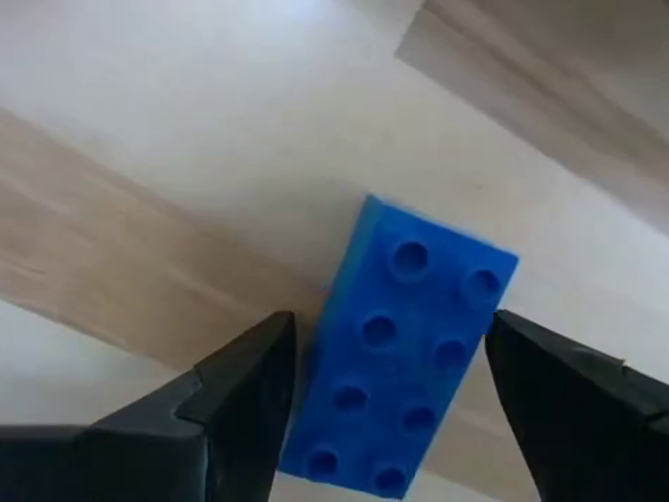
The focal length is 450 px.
Tell me how far it is between the spot at [379, 336] and the spot at [105, 130].
(A) 15.1 cm
(B) 7.3 cm
Answer:
(B)
Tell me the distance between the spot at [27, 35] and the spot at [583, 154].
(A) 12.5 cm
(B) 48.4 cm
(C) 24.6 cm
Answer:
(A)
What's the camera's distance to the spot at [7, 128]?
(A) 1.0 cm
(B) 4.5 cm
(C) 2.1 cm
(D) 9.5 cm
Answer:
(D)
Tell me if the spot at [105, 130] is beyond 4 cm from the camera.
(A) Yes
(B) No
Answer:
(A)
Give me the depth of the spot at [583, 154].
(A) 10.9 cm
(B) 23.7 cm
Answer:
(A)
Determine the distance from the spot at [7, 128] to the spot at [406, 149].
(A) 8.5 cm
(B) 6.0 cm
(C) 4.3 cm
Answer:
(A)
Is the spot at [406, 149] less than 15 cm away from where the picture was taken?
(A) No
(B) Yes
Answer:
(B)
Where along the depth axis is the spot at [379, 336], counting from the camera?
(A) 19.1 cm
(B) 74.0 cm
(C) 9.7 cm
(D) 37.6 cm
Answer:
(C)
